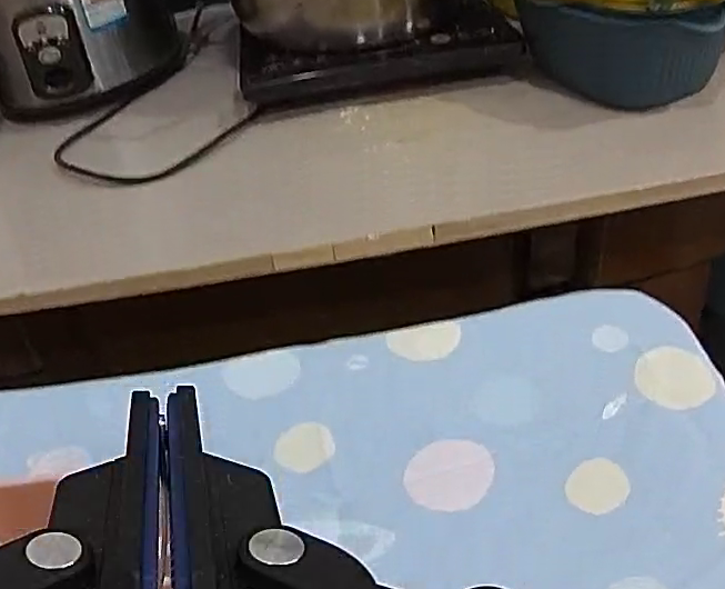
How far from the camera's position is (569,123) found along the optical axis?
58.0 cm

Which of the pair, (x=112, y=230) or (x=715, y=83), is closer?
(x=112, y=230)

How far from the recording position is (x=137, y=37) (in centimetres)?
70.0

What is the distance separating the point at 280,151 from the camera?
23.37 inches

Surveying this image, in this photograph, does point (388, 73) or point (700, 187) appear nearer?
point (700, 187)

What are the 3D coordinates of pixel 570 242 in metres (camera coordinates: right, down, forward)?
(0.215, -0.048, 0.683)

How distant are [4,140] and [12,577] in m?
0.767

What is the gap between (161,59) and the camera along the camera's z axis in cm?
74.3

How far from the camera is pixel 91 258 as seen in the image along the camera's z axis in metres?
0.497

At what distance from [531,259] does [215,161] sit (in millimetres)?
326

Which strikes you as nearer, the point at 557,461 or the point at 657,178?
the point at 557,461

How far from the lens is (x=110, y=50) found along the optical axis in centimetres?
67.9

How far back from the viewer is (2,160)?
2.171ft

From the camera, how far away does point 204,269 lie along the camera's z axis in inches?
18.85

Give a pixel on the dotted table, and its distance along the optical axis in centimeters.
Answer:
(493,442), 37.4 centimeters

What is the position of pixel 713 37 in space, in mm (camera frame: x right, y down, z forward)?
(331, -213, 533)

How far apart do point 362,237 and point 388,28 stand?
9.94 inches

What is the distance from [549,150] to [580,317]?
167 millimetres
